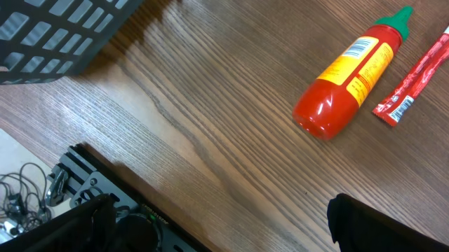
Prompt: Where does the red stick packet near (390, 109) sit laterally compared with the fingertips? Measure in cm. Roughly is fine. Answer in JSON. Count right as positive.
Response: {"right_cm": 21}

Prompt: Along the approach direction, how far must the gripper still advance to reach the red stick packet near (390, 109)? Measure in cm. Roughly is fine. Answer in JSON.
Response: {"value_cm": 20}

Prompt: Find the depth of the bottle near (331, 101). Measure in cm. Roughly is fine. Answer in JSON.
Response: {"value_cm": 25}

Prompt: Operator check: the bottle near (331, 101) left or right of TCP? Answer in JSON.
Response: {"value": "right"}

